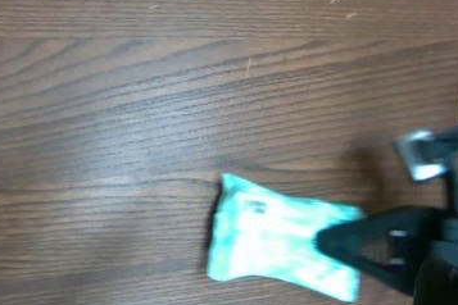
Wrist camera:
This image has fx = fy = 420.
To center the gripper on the teal packet at 268,223, go left or right? right
Is the teal packet at 268,223 beyond where the jaws end up after a 10 centimetres advance along their pointing direction? Write 1 for yes and 0 for no. 1
